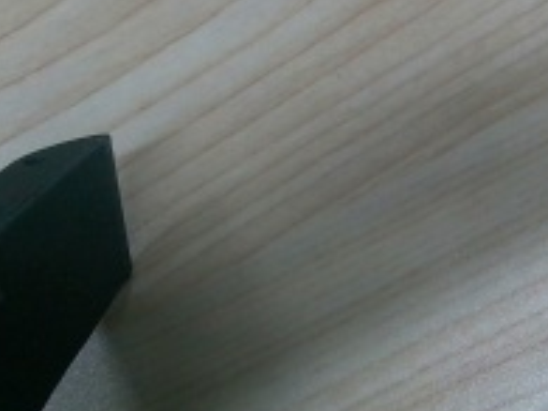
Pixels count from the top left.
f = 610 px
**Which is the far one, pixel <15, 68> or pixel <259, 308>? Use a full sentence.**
Measured from the camera, the farther of pixel <15, 68> and pixel <259, 308> is pixel <15, 68>.

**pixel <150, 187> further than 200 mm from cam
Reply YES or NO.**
NO

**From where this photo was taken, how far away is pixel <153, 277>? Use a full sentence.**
Seen from the camera, pixel <153, 277> lies at a depth of 115 mm.

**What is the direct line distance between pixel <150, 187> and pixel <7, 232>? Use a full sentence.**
The real-world distance between pixel <150, 187> and pixel <7, 232> is approximately 51 mm.

